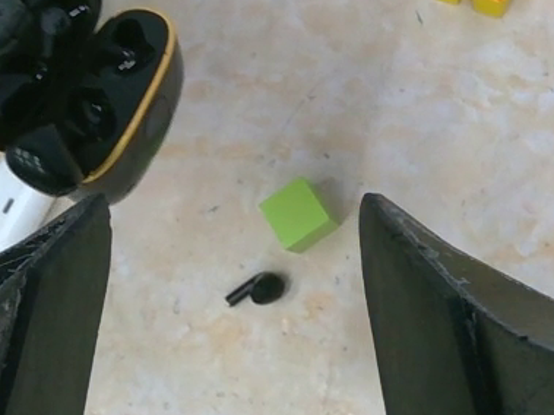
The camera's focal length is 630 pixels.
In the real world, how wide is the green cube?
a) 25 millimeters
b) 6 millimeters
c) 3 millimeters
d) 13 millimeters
a
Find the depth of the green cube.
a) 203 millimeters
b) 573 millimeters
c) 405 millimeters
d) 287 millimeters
d
